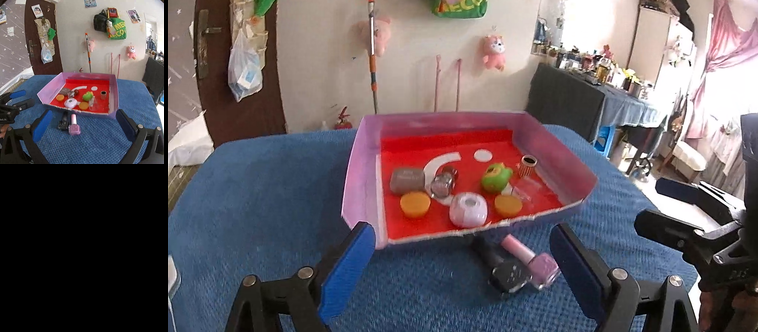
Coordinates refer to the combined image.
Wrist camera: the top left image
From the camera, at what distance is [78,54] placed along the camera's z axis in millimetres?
1483

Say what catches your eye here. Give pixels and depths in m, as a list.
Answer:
- pink nail polish bottle [74,125]: 0.215 m
- red floor [105,87]: 0.386 m
- blue cloth [109,145]: 0.154 m
- black nail polish bottle [63,122]: 0.227 m

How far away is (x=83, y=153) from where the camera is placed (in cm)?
14.4

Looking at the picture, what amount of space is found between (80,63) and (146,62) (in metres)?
1.382

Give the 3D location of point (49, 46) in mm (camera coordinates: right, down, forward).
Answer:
(-556, -622, 1152)

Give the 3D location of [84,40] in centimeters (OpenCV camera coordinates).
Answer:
(4.6, -77.4, 129.9)

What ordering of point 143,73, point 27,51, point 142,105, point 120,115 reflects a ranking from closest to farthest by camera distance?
point 120,115 → point 142,105 → point 27,51 → point 143,73

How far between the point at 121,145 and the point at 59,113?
0.826 ft

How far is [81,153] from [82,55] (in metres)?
1.508

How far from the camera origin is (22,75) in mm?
711

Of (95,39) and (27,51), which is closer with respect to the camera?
(27,51)

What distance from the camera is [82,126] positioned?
224 mm

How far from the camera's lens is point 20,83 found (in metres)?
0.681

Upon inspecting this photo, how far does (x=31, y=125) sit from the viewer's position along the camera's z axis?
6.2 cm

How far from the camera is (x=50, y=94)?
37.2 cm

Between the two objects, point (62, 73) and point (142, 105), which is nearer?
point (142, 105)

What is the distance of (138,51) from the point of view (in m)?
1.075

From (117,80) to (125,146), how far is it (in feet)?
1.255
